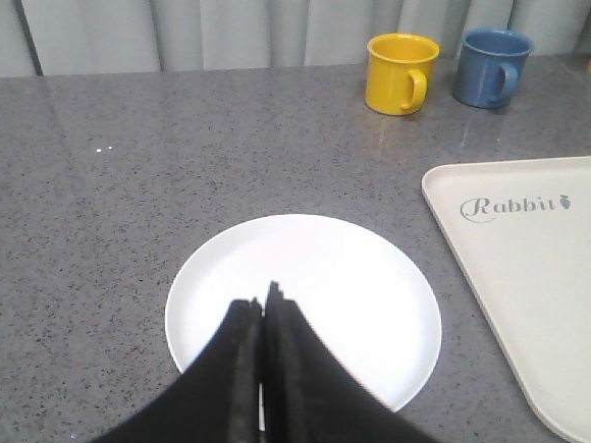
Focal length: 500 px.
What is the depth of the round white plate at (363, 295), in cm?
34.4
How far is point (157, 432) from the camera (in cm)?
6.4
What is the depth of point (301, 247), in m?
0.407
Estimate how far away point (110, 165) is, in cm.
50.7
